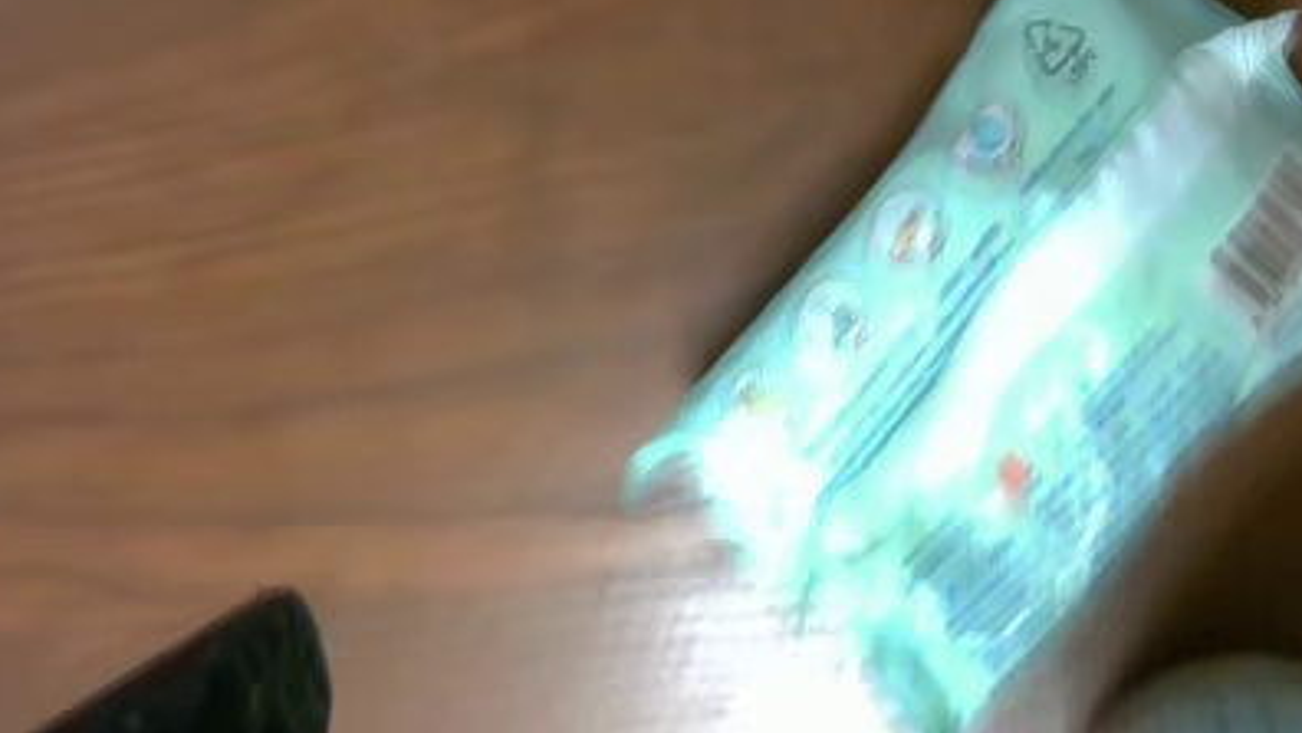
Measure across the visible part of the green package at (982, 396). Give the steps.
Actual size ≈ 12.6 cm
Opposite edges: (804, 605), (1291, 36)
Size in pixels = √((1291 − 804)² + (605 − 36)²) = 749 px
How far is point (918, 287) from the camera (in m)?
0.173
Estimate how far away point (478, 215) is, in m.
0.211
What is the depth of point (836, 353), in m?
0.179
